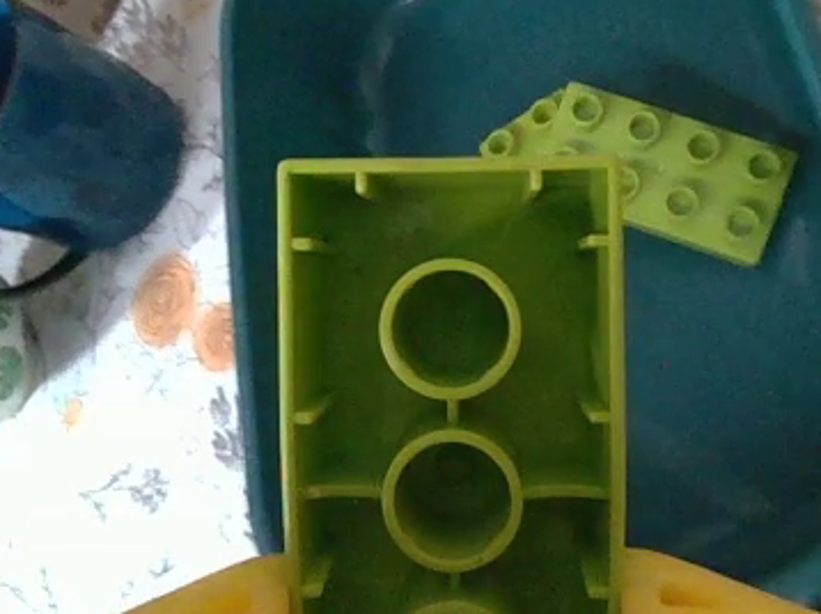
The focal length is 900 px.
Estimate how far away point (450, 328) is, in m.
0.090
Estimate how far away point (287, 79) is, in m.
0.301
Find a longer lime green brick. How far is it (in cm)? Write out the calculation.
Position in the image: (450, 285)
Edge pixels: (285, 484), (622, 484)
Size in pixels = 622 - 285 = 337 px
True size ≈ 3.1 cm
Distance from the camera = focal length · true size / size in pixels = 900 · 3.1 / 337 = 8.3 cm
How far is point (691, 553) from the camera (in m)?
0.228
